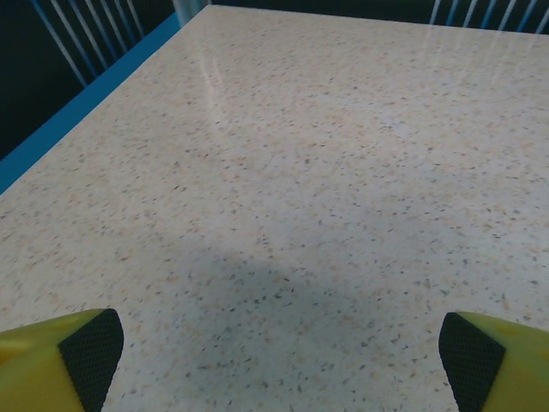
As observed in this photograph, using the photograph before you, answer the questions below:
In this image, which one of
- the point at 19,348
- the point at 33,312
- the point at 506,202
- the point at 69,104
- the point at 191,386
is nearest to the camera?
the point at 19,348

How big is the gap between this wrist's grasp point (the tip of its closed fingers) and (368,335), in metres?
0.105

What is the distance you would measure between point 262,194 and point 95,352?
0.172 m

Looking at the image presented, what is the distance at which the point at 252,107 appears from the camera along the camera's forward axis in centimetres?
30.7

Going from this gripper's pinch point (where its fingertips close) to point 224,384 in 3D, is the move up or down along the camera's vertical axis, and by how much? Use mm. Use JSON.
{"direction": "down", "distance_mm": 57}

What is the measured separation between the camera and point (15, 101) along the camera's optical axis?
30.6 cm

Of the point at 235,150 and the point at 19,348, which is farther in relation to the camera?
the point at 235,150

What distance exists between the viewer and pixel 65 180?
0.886 feet

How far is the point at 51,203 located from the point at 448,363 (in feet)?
0.915

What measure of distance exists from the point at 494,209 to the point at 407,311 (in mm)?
98

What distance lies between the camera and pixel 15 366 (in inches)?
2.47

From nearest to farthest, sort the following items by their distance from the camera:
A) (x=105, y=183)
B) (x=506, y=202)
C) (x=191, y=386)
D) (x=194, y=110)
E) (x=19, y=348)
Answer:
(x=19, y=348) → (x=191, y=386) → (x=506, y=202) → (x=105, y=183) → (x=194, y=110)

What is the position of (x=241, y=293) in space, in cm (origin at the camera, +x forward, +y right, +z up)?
(19.9, -2.0, -5.2)

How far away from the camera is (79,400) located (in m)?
0.076

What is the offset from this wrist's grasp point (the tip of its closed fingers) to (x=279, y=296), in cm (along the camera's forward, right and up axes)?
(10.3, 0.2, -1.9)

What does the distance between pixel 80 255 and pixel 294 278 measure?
14.6 cm

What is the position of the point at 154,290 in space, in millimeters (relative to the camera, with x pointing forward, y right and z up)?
(205, -74, -52)

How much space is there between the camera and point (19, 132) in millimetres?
315

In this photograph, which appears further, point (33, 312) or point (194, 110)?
point (194, 110)

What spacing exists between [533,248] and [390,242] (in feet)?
0.279

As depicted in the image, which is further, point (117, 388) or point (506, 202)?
point (506, 202)

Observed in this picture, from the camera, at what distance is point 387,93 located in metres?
0.304

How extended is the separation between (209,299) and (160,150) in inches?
5.71

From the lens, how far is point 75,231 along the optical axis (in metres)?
0.237

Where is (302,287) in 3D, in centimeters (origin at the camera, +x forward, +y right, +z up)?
(19.8, 1.7, -4.8)

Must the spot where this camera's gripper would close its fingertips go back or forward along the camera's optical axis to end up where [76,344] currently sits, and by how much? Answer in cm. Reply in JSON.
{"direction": "back", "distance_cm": 1.8}

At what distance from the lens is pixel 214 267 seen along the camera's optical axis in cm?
21.1
